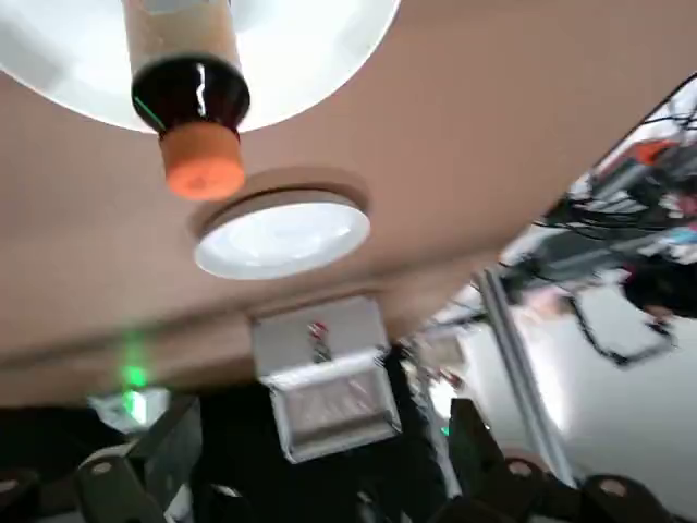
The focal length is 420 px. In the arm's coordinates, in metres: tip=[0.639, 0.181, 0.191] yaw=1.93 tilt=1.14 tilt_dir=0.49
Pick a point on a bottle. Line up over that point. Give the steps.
Bottle: pixel (190, 92)
Where the gripper would land: (237, 41)
Offset right in the picture ≈ -0.015 m
Offset up in the picture ≈ 0.054 m (measured in the arm's xy plane; from this camera angle, the point appears below the landing spot)
Picture right, in the arm's axes = (cos(yaw), sin(yaw)) = (cos(1.93), sin(1.93)) = (-0.352, 0.936)
Picture up, in the arm's axes = (-sin(yaw), cos(yaw)) = (-0.936, -0.352)
Move = offset right · picture right + offset up · picture up = -0.015 · (-0.352, 0.936) + 0.054 · (-0.936, -0.352) = (-0.045, -0.033) m
Goal = tip + move = (0.639, 0.181) + (-0.045, -0.033) = (0.594, 0.148) m
Length of the move = √((-0.045)² + (-0.033)²) = 0.056 m
Already lined up (within 0.02 m)? 0.056 ≥ 0.02, so no
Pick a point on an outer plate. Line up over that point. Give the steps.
Outer plate: pixel (301, 48)
Where the gripper would land: (237, 41)
Offset right in the picture ≈ 0.031 m
Offset up in the picture ≈ -0.011 m
Picture right, in the arm's axes = (cos(yaw), sin(yaw)) = (cos(1.93), sin(1.93)) = (-0.352, 0.936)
Picture up, in the arm's axes = (-sin(yaw), cos(yaw)) = (-0.936, -0.352)
Move = offset right · picture right + offset up · picture up = 0.031 · (-0.352, 0.936) + (-0.011) · (-0.936, -0.352) = (-0.001, 0.033) m
Goal = tip + move = (0.639, 0.181) + (-0.001, 0.033) = (0.638, 0.214) m
Length of the move = √((-0.001)² + 0.033²) = 0.033 m
Already lined up (within 0.02 m)? 0.033 ≥ 0.02, so no
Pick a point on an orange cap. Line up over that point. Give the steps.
Orange cap: pixel (202, 157)
Where the gripper would land: (237, 41)
Offset right in the picture ≈ -0.018 m
Offset up in the picture ≈ 0.044 m (measured in the arm's xy plane; from this camera angle, the point appears below the landing spot)
Picture right, in the arm's axes = (cos(yaw), sin(yaw)) = (cos(1.93), sin(1.93)) = (-0.352, 0.936)
Picture up, in the arm's axes = (-sin(yaw), cos(yaw)) = (-0.936, -0.352)
Move = offset right · picture right + offset up · picture up = -0.018 · (-0.352, 0.936) + 0.044 · (-0.936, -0.352) = (-0.035, -0.032) m
Goal = tip + move = (0.639, 0.181) + (-0.035, -0.032) = (0.604, 0.149) m
Length of the move = √((-0.035)² + (-0.032)²) = 0.047 m
Already lined up (within 0.02 m)? 0.047 ≥ 0.02, so no
